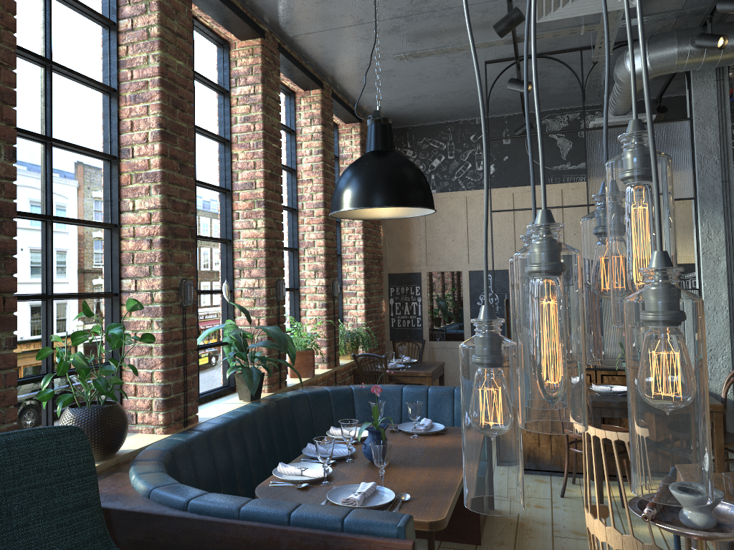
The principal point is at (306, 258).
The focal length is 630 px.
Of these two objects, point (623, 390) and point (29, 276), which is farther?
point (623, 390)

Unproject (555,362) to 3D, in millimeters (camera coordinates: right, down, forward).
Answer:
(290, 121, 737)

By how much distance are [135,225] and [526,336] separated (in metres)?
2.64

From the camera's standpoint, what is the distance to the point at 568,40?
4.77 metres

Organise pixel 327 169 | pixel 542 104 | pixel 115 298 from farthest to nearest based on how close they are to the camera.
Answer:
pixel 542 104
pixel 327 169
pixel 115 298

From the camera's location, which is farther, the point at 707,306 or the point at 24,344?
the point at 707,306

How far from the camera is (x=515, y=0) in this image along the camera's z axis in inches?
160

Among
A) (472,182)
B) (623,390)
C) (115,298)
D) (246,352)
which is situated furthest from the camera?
(472,182)

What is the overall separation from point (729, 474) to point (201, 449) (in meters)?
2.11

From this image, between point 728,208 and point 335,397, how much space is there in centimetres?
311

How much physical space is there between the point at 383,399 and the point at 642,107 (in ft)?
14.2

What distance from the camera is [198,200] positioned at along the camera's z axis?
3.97m

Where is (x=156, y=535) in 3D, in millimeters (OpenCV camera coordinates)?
(-484, 894, 2040)

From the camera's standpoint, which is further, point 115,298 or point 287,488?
point 115,298

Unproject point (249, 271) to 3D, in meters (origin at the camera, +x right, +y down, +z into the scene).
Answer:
(-0.39, 0.08, 4.24)

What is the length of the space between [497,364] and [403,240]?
6.40 meters

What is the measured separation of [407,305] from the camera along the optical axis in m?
7.11

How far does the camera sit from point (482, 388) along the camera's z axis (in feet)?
2.68

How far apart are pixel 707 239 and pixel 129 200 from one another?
4020mm

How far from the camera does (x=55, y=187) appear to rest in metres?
2.80

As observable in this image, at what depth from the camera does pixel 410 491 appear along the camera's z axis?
2.58m

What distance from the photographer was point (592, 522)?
223cm

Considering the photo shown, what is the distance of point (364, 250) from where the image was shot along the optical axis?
21.3 feet
